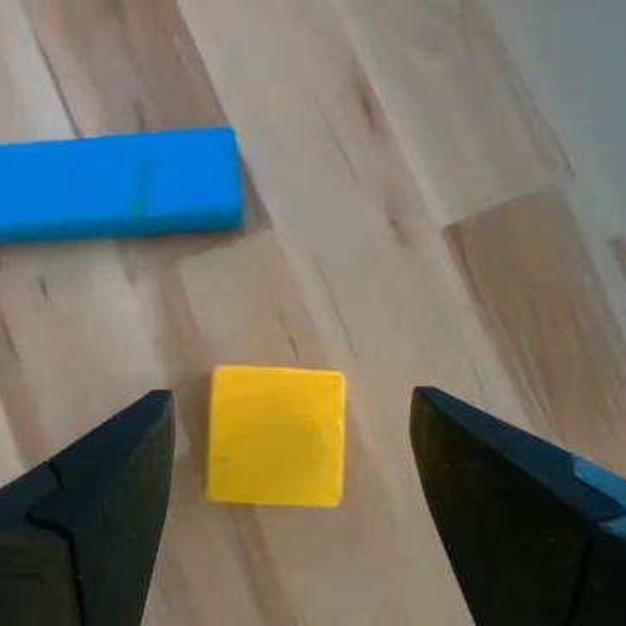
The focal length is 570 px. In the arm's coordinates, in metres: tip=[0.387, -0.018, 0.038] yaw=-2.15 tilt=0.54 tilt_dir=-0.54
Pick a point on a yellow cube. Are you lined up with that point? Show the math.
Yellow cube: pixel (273, 437)
Where the gripper would land: (291, 412)
Offset right in the picture ≈ -0.004 m
Offset up in the picture ≈ -0.006 m
Picture right, in the arm's axes = (cos(yaw), sin(yaw)) = (cos(-2.15), sin(-2.15)) = (-0.547, -0.837)
Picture up, in the arm's axes = (-sin(yaw), cos(yaw)) = (0.837, -0.547)
Move = offset right * picture right + offset up * picture up = -0.004 * (-0.547, -0.837) + (-0.006) * (0.837, -0.547) = (-0.003, 0.007) m
Target = tip + move = (0.387, -0.018) + (-0.003, 0.007) = (0.384, -0.011) m
Length of the move = sqrt((-0.003)^2 + 0.007^2) = 0.008 m
Lined up (within 0.02 m)? 0.008 < 0.02, so yes
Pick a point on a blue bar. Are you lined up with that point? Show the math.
Blue bar: pixel (98, 181)
Where the gripper would land: (291, 412)
Offset right in the picture ≈ -0.052 m
Offset up in the picture ≈ 0.061 m
Picture right, in the arm's axes = (cos(yaw), sin(yaw)) = (cos(-2.15), sin(-2.15)) = (-0.547, -0.837)
Picture up, in the arm's axes = (-sin(yaw), cos(yaw)) = (0.837, -0.547)
Move = offset right * picture right + offset up * picture up = -0.052 * (-0.547, -0.837) + 0.061 * (0.837, -0.547) = (0.080, 0.010) m
Target = tip + move = (0.387, -0.018) + (0.080, 0.010) = (0.467, -0.008) m
Length of the move = sqrt(0.080^2 + 0.010^2) = 0.081 m
Lined up (within 0.02 m)? 0.081 >= 0.02, so no
